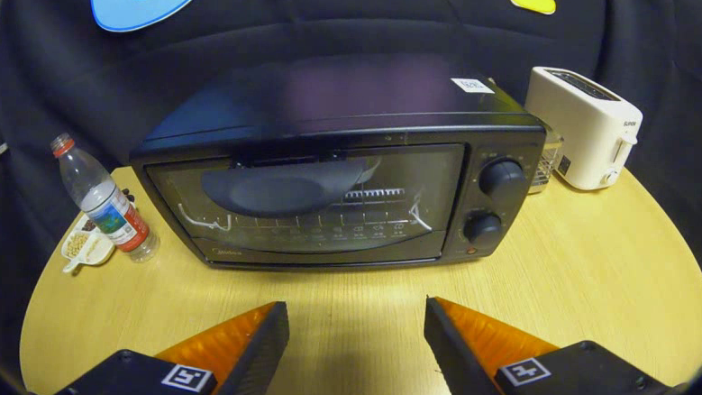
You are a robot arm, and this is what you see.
Q1. Which one's nearer, the surface at (341, 150) or the white toaster at (585, 126)? Reply in plain English.
A1. The surface at (341, 150) is nearer the lens.

Q2. Measure the straight-line distance from the surface at (317, 267) to the white toaster at (585, 126). Reply in plain English.
A2. ~43.4 centimetres

Q3. Can you tell if the surface at (568, 22) is more than 94 centimetres away from the camera?
A3. no

